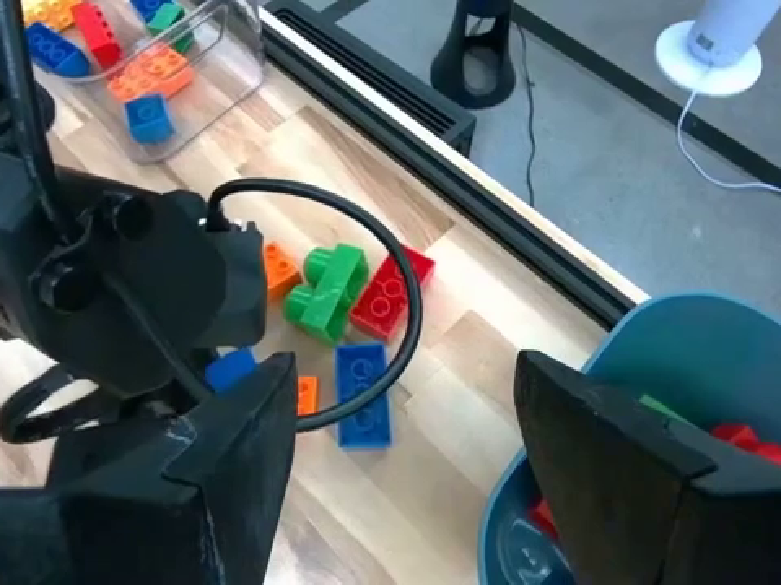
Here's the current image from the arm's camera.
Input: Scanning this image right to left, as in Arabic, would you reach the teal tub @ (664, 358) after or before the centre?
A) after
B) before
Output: B)
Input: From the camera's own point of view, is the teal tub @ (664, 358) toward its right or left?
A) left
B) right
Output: B)
